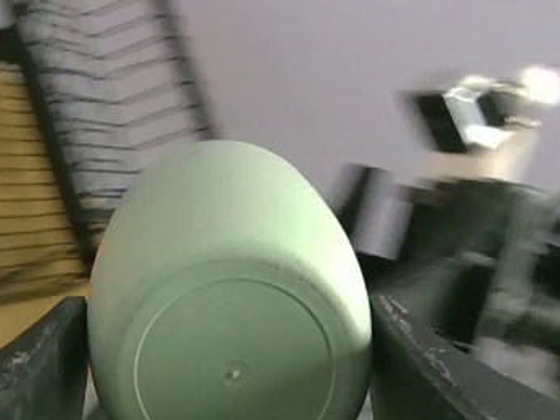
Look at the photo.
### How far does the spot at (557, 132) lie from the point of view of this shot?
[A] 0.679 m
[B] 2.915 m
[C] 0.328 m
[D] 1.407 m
[A] 0.679 m

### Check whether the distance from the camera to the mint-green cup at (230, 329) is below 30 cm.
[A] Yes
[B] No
[A] Yes

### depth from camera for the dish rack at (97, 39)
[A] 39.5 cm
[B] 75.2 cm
[B] 75.2 cm

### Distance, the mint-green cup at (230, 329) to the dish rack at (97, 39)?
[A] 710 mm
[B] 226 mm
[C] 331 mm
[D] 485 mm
[A] 710 mm

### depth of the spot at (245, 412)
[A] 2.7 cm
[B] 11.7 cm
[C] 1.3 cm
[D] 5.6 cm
[B] 11.7 cm

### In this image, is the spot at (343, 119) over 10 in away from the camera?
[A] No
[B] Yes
[B] Yes

